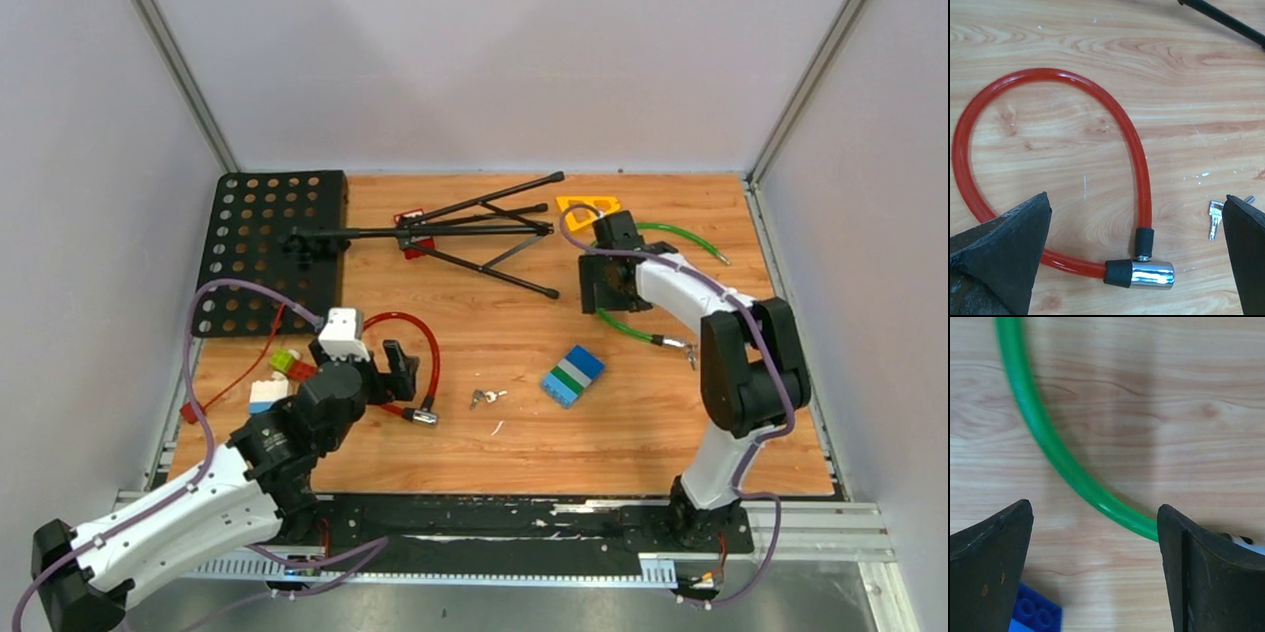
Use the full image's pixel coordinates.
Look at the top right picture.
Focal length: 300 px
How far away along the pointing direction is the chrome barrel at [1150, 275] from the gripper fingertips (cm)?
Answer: Something like 0.6 cm.
